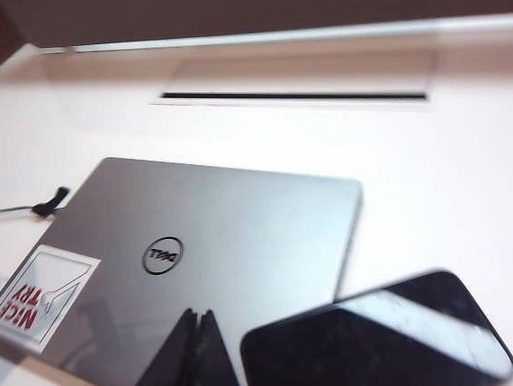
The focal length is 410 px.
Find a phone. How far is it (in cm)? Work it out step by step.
Pixel: (378, 342)
Edges: (256, 328), (493, 328)
Apparent size = 493 - 256 = 237 px
Real size ≈ 15.6 cm
Depth = focal length · real size / apparent size = 410 · 15.6 / 237 = 27.0 cm
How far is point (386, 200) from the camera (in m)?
0.374
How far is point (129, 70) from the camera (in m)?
0.720
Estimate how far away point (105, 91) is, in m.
0.690
